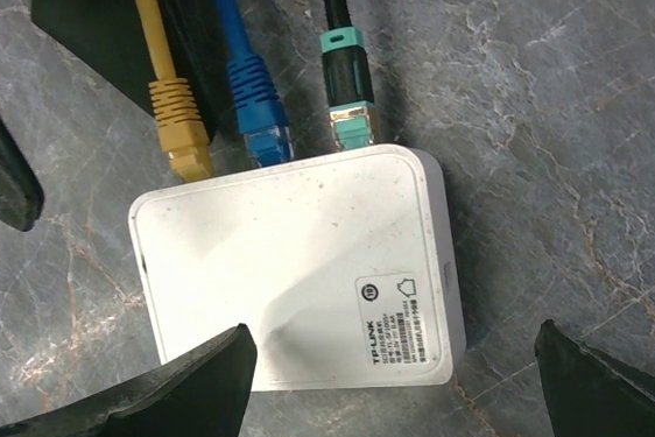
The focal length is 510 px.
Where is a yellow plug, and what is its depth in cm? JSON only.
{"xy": [184, 140], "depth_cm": 16.1}
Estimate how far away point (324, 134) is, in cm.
17.4
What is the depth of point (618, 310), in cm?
15.5
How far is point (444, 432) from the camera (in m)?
0.174
